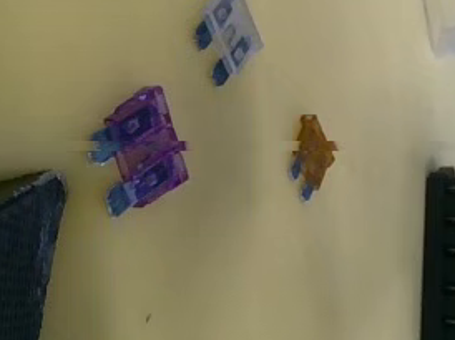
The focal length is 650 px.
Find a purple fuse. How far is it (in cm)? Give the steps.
Location: (138, 136)
Opposite edges: (118, 108), (155, 198)
Size in pixels = √((155 − 118)² + (198 − 108)²) = 97 px
Real size ≈ 1.8 cm
Depth = focal length × real size / size in pixels = 650 × 1.8 / 97 = 12.1 cm
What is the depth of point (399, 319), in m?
0.265
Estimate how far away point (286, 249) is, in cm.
16.7
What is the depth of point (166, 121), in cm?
11.6
